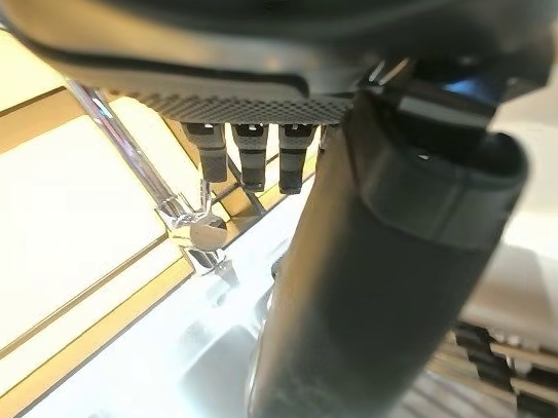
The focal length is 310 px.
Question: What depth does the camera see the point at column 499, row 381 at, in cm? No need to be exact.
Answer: Approx. 19cm.

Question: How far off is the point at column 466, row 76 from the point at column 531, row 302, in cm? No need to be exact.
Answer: Approx. 17cm.

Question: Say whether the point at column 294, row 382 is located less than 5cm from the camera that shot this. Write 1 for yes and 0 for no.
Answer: 0

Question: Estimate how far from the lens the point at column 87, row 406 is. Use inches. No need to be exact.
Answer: Approx. 12in.

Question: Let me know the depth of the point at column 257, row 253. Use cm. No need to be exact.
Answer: Approx. 38cm.

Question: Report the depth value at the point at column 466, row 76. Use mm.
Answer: Approx. 50mm.

